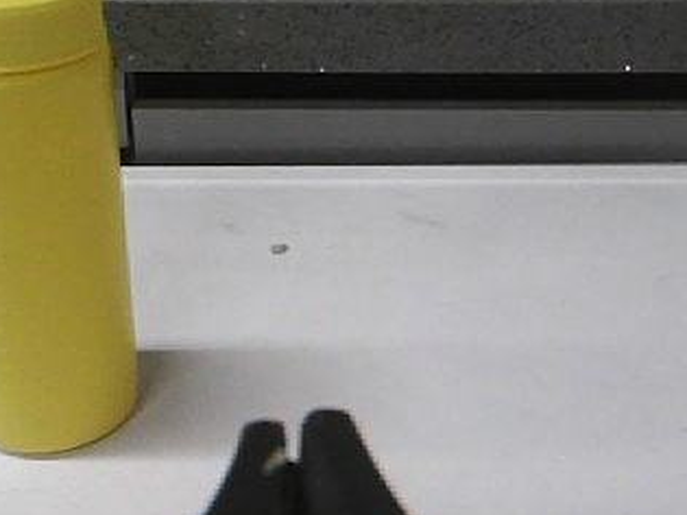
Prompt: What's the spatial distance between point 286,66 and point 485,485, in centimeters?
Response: It comes to 26.5 cm.

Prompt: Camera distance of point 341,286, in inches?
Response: 19.0 in from the camera.

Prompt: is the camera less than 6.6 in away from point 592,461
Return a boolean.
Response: False

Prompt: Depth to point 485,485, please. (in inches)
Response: Around 14.7 in.

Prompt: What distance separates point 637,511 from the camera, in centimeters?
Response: It's 36.6 cm away.

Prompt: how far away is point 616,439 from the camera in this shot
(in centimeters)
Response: 39.7 cm.

